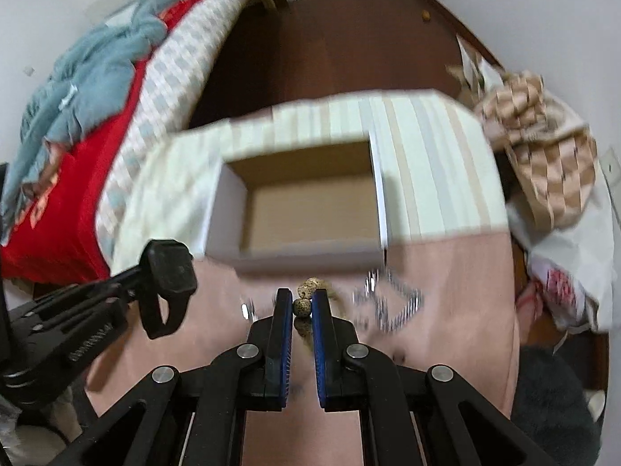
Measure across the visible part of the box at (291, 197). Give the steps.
Physical size ≈ 13.4 cm
Opposite edges: (286, 151), (299, 271)
Size in the image = √((299 - 286)² + (271 - 151)²) = 121 px
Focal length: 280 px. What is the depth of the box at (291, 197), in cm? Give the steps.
Distance from the camera = focal length × physical size / size in the image = 280 × 13.4 / 121 = 31.0 cm
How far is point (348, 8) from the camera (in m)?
1.384
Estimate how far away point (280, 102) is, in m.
1.121
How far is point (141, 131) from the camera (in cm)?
51.8
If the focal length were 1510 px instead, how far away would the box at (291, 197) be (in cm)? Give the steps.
Distance from the camera = focal length × physical size / size in the image = 1510 × 13.4 / 121 = 167.2 cm
